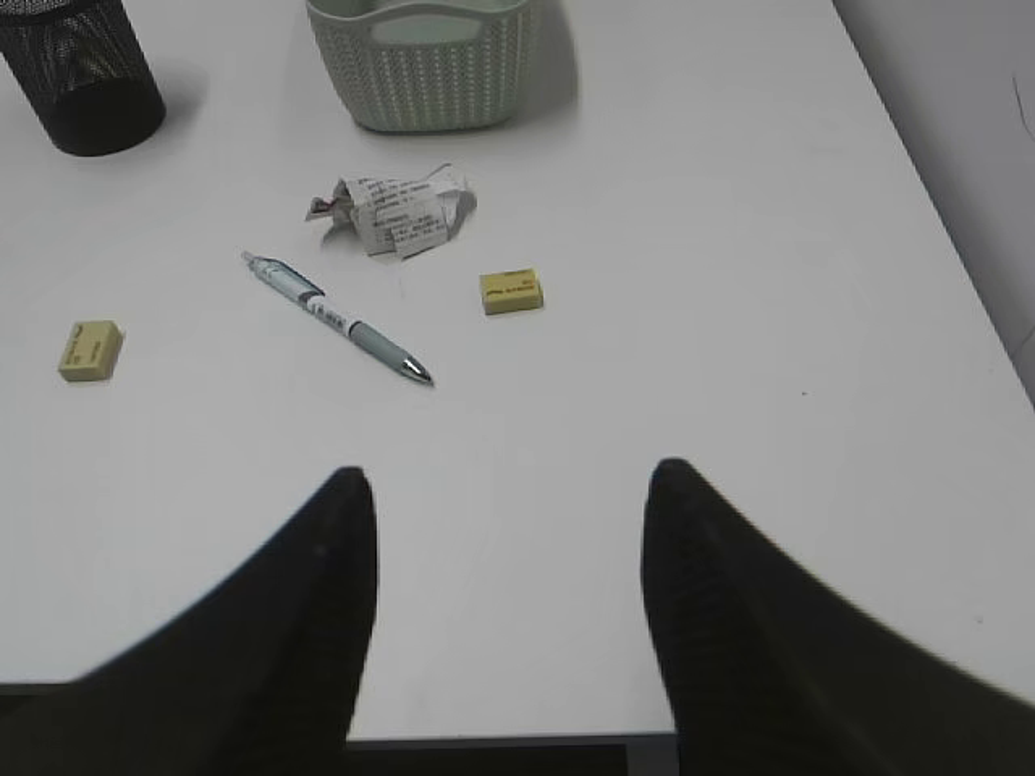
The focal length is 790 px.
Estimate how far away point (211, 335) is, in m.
0.437
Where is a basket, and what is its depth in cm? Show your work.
Position in the image: (440, 65)
Opposite edges: (325, 66), (531, 66)
Apparent size = 531 - 325 = 206 px
True size ≈ 13.0 cm
Distance = focal length · true size / apparent size = 790 · 13.0 / 206 = 49.9 cm
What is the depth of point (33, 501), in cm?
37.7
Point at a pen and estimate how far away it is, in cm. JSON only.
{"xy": [275, 274], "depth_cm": 45.4}
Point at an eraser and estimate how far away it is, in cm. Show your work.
Position in the image: (508, 291)
Opposite edges: (483, 295), (540, 287)
Apparent size = √((540 - 483)² + (295 - 287)²) = 58 px
True size ≈ 3.2 cm
Distance = focal length · true size / apparent size = 790 · 3.2 / 58 = 43.6 cm
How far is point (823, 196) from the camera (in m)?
0.495
